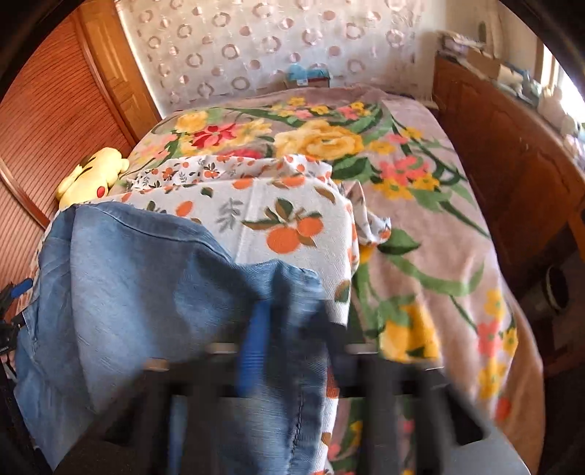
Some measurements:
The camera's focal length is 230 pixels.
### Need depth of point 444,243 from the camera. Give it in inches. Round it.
17 in or so.

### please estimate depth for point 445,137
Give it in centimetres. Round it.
69 cm from the camera.

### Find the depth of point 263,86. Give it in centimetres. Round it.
Approximately 149 cm.

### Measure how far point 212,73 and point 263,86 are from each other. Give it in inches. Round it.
They're about 18 in apart.

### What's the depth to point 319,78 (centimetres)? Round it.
Roughly 128 cm from the viewpoint.

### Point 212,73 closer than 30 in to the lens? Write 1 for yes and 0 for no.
0

